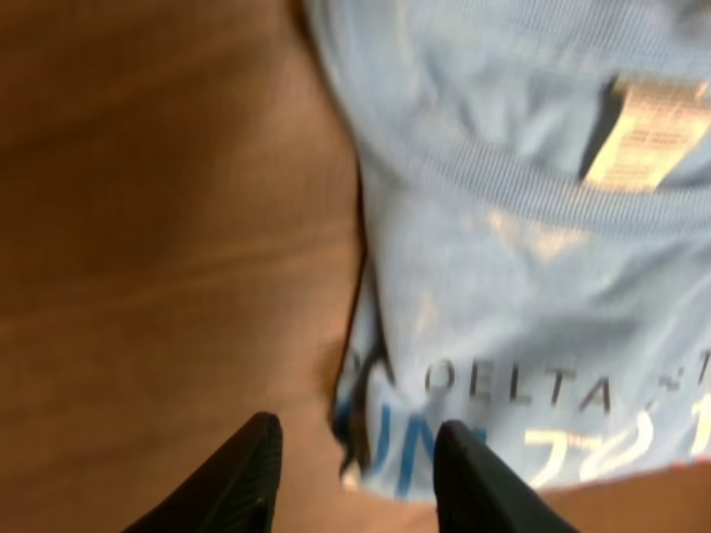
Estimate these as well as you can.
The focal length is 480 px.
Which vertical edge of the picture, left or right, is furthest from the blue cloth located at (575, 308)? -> Left.
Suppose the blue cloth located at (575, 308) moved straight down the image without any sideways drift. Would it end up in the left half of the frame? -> No.
